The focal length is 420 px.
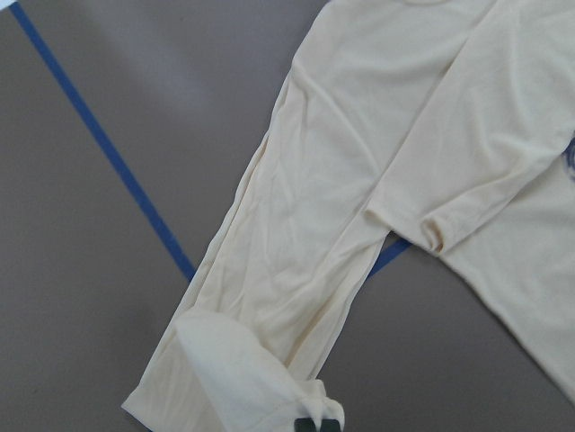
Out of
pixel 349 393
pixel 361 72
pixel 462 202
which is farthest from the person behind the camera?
pixel 361 72

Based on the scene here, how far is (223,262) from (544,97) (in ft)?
0.99

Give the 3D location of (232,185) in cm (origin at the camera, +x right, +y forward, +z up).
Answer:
(-4.5, 34.1, 2.7)

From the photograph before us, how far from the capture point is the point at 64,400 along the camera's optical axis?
0.30 metres

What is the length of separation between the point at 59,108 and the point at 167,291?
188 millimetres

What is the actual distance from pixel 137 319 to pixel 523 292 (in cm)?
29.3

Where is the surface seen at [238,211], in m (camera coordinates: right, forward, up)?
(-0.040, 0.335, 0.006)

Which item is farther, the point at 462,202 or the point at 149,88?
the point at 149,88

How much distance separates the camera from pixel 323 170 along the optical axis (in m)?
0.34

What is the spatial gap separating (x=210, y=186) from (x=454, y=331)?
0.717 feet

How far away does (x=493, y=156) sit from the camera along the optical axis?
342 millimetres

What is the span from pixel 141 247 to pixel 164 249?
0.02m

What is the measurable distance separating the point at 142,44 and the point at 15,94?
0.12m

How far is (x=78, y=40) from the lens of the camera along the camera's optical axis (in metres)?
0.38

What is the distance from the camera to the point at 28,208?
34.0 centimetres

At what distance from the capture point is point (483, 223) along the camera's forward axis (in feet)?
1.08

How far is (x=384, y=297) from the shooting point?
0.32 metres

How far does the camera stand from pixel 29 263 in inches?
12.97

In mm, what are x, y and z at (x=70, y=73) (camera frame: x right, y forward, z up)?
(-193, 370, 128)

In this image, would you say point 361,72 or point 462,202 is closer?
point 462,202

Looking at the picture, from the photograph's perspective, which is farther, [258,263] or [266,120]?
[266,120]

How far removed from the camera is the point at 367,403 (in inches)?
11.78

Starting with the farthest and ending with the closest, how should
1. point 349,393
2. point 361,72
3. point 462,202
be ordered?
1. point 361,72
2. point 462,202
3. point 349,393
